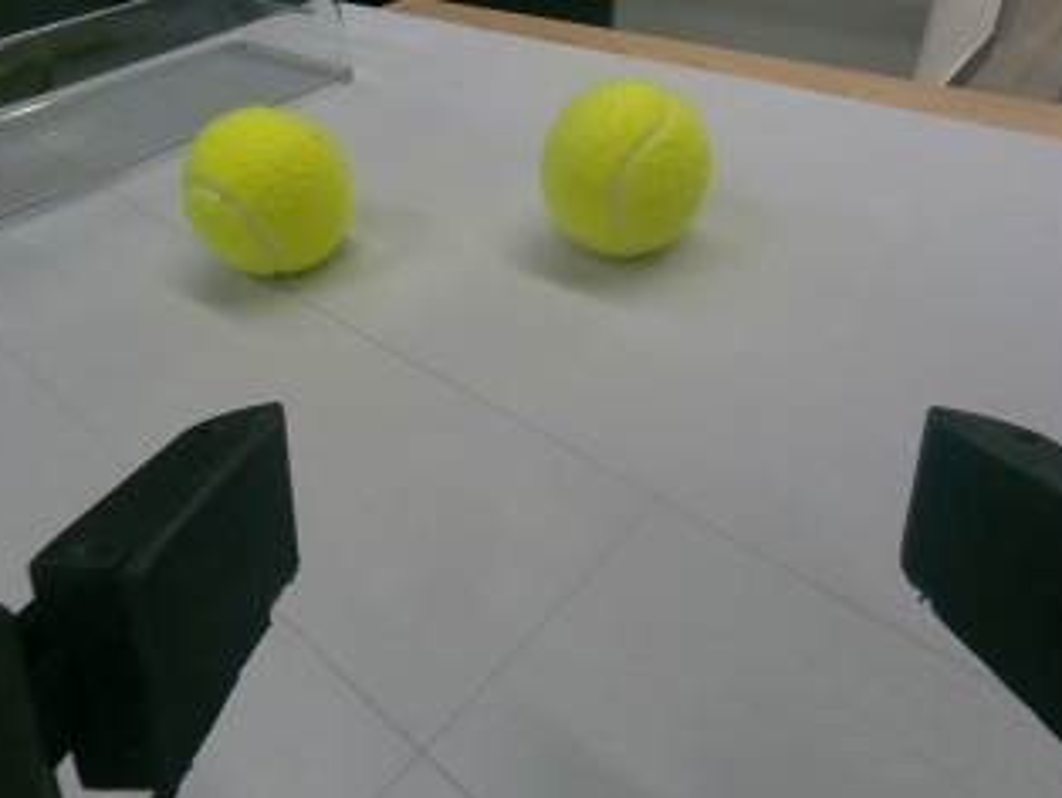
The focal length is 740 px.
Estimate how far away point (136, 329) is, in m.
0.295
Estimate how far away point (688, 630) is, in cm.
18.1
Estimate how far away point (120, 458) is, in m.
0.242
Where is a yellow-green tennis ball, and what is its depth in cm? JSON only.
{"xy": [265, 167], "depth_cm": 27.3}
